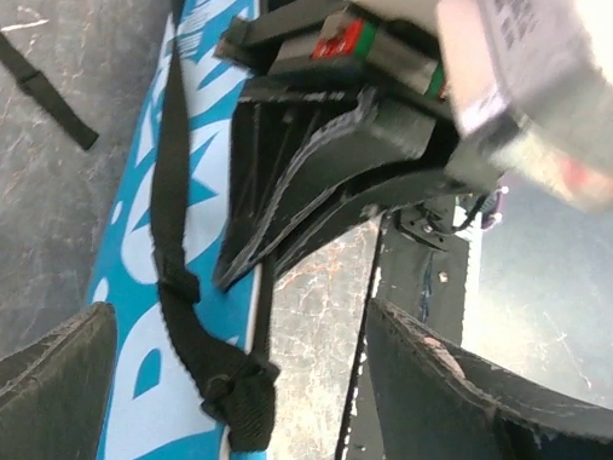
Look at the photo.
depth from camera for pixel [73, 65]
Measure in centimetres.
Along the camera's viewing axis, pixel [73, 65] is 43.3 cm out.
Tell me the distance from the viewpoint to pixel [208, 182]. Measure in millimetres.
Pixel [208, 182] is at a depth of 244 mm.
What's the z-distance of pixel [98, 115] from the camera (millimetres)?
The distance from the camera to pixel [98, 115] is 429 mm.
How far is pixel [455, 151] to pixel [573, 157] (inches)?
From pixel [455, 151] to pixel [573, 157] it is 2.2 in.
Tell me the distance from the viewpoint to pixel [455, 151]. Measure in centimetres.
In this image, the depth of pixel [455, 151] is roughly 14.8 cm.
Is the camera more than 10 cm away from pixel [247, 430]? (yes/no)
Yes
